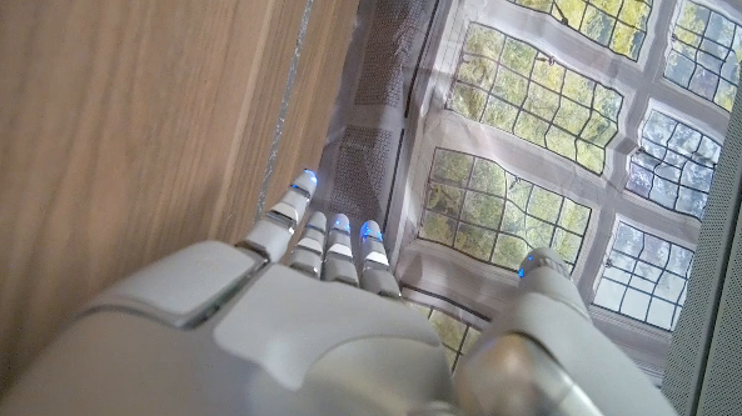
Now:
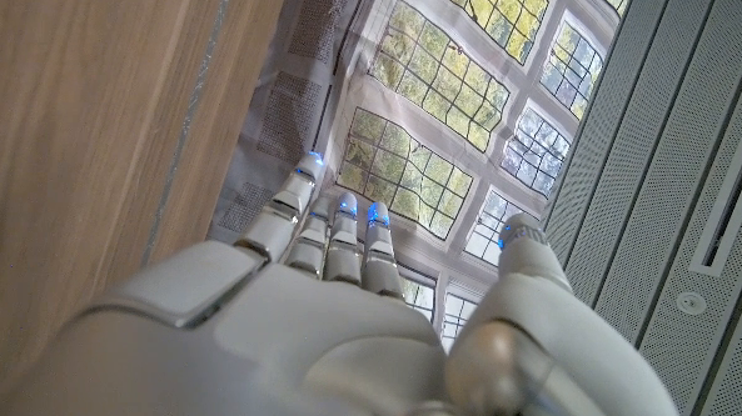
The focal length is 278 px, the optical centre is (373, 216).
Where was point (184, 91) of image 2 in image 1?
[258, 164]
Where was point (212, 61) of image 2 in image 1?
[285, 125]
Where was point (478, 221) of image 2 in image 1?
[607, 263]
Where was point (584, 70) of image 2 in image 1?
[725, 49]
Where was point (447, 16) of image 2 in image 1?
[530, 27]
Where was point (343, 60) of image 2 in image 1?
[415, 100]
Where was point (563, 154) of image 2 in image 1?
[714, 160]
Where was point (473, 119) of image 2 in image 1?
[580, 136]
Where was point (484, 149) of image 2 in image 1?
[601, 170]
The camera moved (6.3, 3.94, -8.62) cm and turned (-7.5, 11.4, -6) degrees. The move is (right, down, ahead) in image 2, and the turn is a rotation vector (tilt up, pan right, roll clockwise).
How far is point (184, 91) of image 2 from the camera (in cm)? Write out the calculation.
Same point in image 1: (258, 164)
Lens distortion: small, but non-square pixels can throw off triangulation
Estimated depth ≈ 31.7 cm
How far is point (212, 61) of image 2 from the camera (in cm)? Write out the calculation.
Same point in image 1: (285, 125)
Lens distortion: small, but non-square pixels can throw off triangulation
Estimated depth ≈ 35.7 cm
